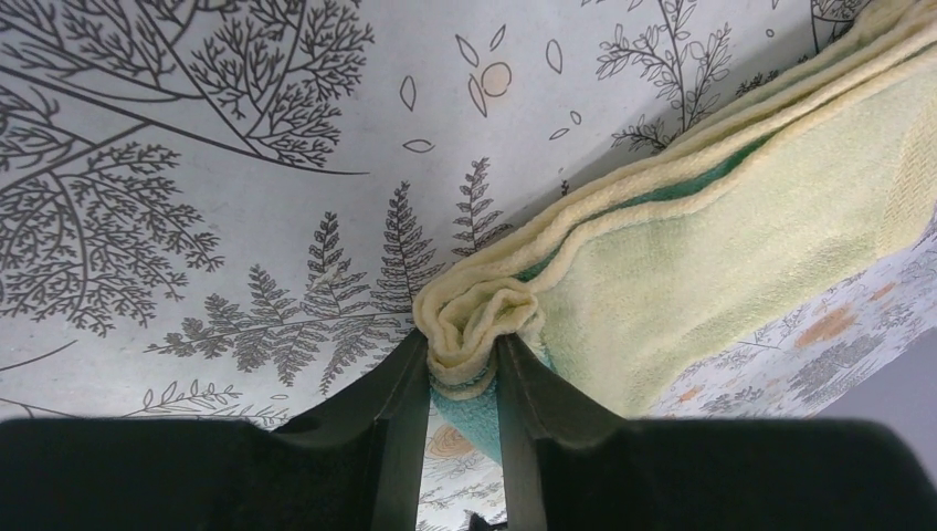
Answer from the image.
Compute the lateral displacement of the towel @ [674, 254] from the center of the fingertips. Use cm. Round it. -> 7 cm to the right to line up with the towel @ [674, 254].
Going 4 cm along the direction the fingers point: short of the towel @ [674, 254] still? Reply YES or NO. -> NO
